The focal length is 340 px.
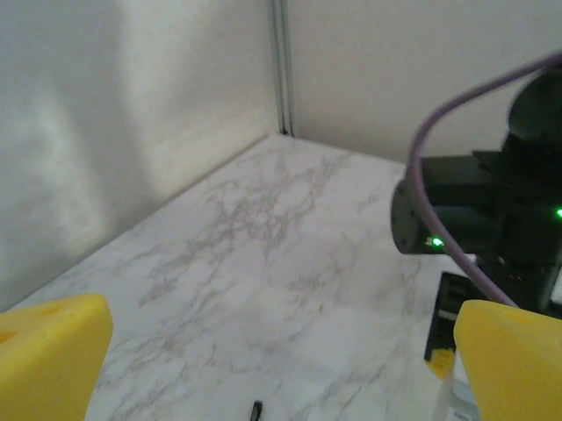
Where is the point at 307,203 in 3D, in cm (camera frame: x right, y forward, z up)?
(5.3, 65.8, 1.0)

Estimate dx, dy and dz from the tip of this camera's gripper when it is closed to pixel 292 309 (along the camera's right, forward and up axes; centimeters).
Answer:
(1.7, 37.6, -10.8)

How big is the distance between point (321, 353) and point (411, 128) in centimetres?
55.3

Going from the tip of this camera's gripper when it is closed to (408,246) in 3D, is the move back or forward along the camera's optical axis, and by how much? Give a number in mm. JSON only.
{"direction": "forward", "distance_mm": 148}

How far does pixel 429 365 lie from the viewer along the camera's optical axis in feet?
1.043

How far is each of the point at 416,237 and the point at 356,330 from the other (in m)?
0.247

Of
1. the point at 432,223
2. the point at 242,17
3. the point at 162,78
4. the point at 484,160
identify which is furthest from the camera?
the point at 242,17

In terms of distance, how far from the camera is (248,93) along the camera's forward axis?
2.710 ft

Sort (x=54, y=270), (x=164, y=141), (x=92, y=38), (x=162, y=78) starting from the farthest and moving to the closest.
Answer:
(x=164, y=141)
(x=162, y=78)
(x=54, y=270)
(x=92, y=38)

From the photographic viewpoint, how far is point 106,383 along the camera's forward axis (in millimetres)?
408

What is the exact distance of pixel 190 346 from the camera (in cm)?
43.7

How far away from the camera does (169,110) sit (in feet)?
2.156

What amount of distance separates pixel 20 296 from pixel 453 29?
34.06 inches

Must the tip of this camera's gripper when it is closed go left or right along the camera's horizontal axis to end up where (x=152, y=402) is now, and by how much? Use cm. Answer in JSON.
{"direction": "left", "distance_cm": 14.6}

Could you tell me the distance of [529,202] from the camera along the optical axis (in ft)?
0.708

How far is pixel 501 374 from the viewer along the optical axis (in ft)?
0.250

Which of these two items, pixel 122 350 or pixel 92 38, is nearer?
pixel 122 350

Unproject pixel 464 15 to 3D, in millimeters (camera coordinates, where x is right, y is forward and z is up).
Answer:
(325, 599, 342)

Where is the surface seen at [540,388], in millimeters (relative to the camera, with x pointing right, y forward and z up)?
(50, 65, -34)

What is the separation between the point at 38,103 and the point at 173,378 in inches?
16.46

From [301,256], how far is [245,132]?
42.7cm

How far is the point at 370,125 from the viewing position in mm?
824

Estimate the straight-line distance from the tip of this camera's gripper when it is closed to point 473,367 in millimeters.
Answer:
50

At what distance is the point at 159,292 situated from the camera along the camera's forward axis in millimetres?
514

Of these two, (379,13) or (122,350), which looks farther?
(379,13)

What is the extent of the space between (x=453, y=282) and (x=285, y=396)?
21.7 cm

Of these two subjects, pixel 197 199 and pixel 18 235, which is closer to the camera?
pixel 18 235
